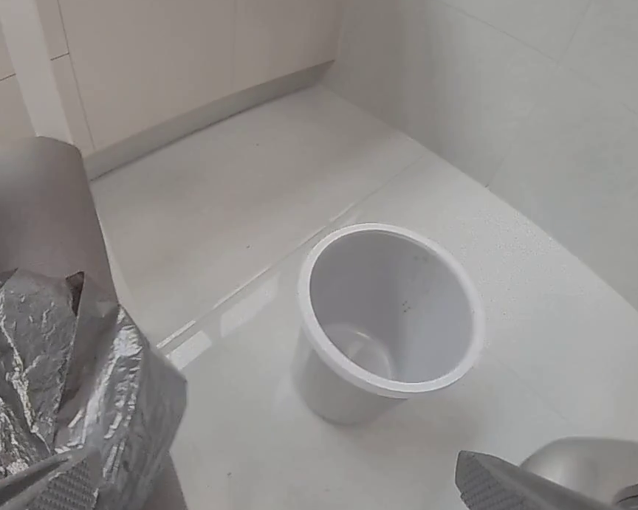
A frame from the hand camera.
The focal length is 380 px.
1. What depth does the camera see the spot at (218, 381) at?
59.2 centimetres
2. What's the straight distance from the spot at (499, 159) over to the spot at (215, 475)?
98.3 centimetres
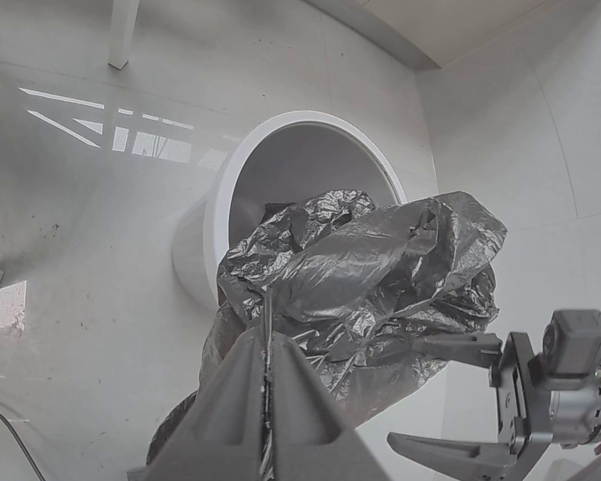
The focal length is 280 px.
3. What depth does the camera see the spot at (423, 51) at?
77.1 centimetres
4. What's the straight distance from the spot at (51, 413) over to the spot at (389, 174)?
51.4 centimetres
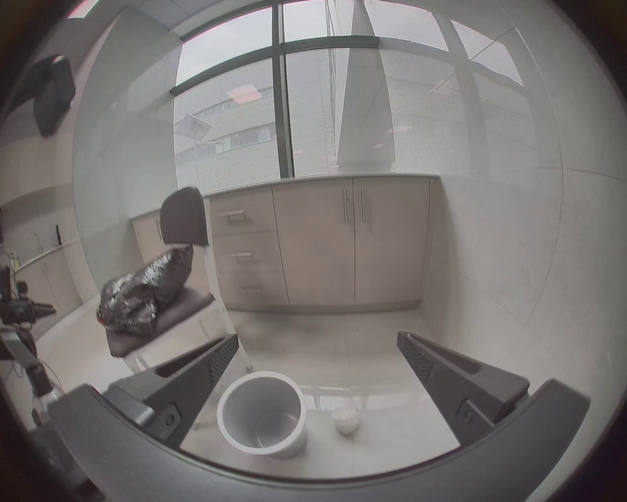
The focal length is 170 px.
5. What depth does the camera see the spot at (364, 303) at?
91.7 centimetres
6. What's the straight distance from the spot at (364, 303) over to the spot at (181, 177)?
191.9 centimetres
